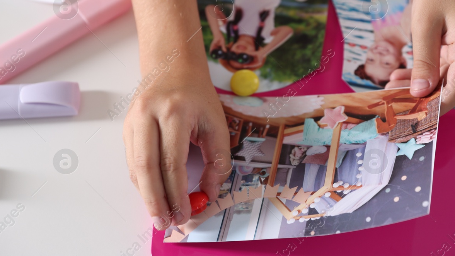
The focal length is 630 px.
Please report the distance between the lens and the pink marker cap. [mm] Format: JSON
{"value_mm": 399}
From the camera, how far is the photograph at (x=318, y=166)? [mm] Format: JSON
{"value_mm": 335}
